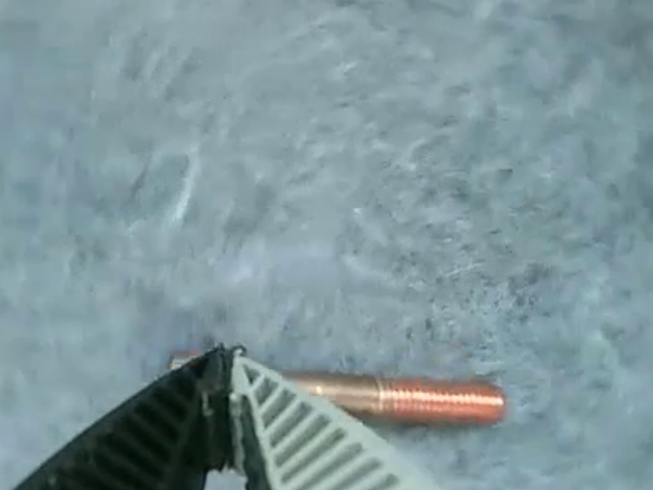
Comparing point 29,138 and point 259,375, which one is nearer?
point 259,375

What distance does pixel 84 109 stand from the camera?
163 mm

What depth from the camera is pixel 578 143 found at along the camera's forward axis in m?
0.179

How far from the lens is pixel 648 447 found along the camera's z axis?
0.191 meters

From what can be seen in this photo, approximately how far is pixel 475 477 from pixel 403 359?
0.035m

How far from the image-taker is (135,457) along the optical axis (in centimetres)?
10.2

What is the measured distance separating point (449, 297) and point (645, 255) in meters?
0.047

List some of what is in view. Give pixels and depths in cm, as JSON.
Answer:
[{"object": "loose bolt", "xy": [390, 396], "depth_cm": 17.8}]

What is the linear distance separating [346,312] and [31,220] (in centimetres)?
7.5

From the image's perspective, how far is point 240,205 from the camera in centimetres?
17.0

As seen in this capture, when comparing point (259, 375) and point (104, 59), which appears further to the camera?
point (104, 59)

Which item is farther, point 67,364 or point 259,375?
point 67,364

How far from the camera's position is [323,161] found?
0.172 metres

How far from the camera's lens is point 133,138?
0.543 ft

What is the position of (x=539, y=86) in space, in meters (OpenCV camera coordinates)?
(0.048, -0.036, 0.177)

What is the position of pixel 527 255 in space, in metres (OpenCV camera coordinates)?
(0.046, 0.003, 0.181)

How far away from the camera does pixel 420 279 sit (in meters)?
0.178

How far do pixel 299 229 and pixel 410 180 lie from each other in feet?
0.090
